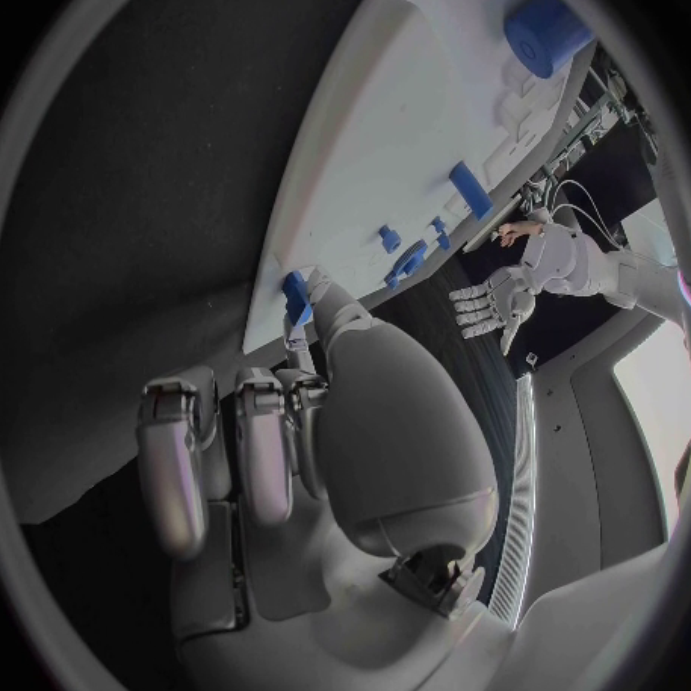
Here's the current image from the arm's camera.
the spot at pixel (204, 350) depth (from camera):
0.143 metres
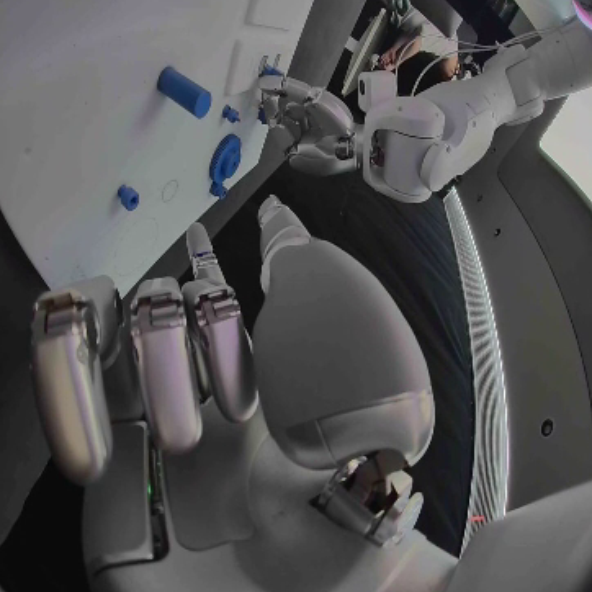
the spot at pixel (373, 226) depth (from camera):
1.383 metres
